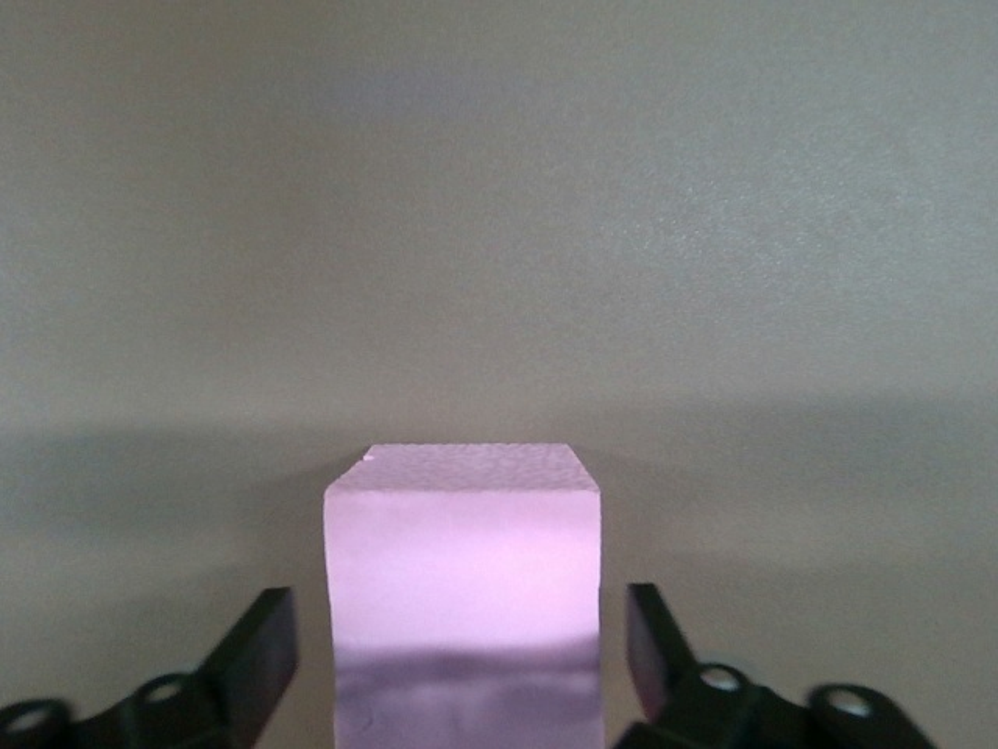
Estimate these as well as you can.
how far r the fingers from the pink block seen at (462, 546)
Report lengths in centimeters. 5.1
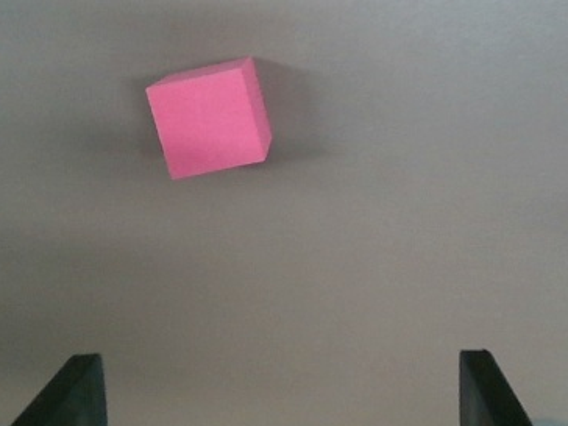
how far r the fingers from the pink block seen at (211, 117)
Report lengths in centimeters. 21.2
